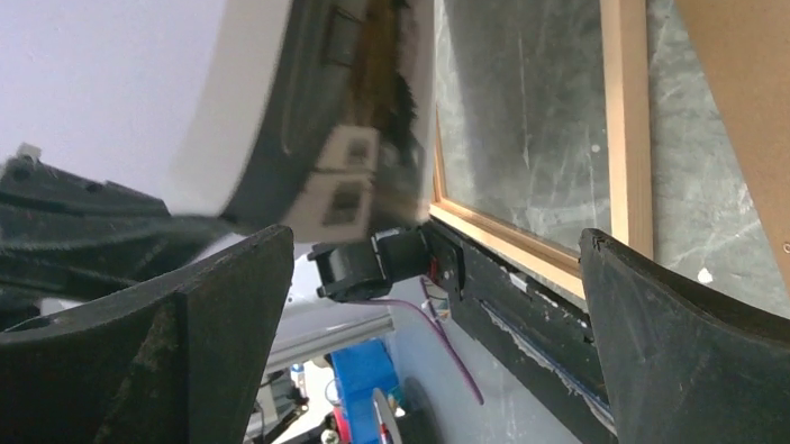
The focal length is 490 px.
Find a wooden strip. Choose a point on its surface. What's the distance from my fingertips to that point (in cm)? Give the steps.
Where the fingertips would meet: at (435, 233), depth ≈ 14.9 cm
Wooden strip: at (632, 107), depth ≈ 28.0 cm
Forward = object depth - fingertip depth = 28.0 - 14.9 = 13.1 cm
Right of the fingertips ≈ 10.8 cm
Down from the fingertips ≈ -5.6 cm
Total distance = √(forward² + right² + down²) = √(13.1² + 10.8² + (-5.6)²) = 17.9 cm
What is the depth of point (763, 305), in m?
0.245
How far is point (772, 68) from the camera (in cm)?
21.6
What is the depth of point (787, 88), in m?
0.211
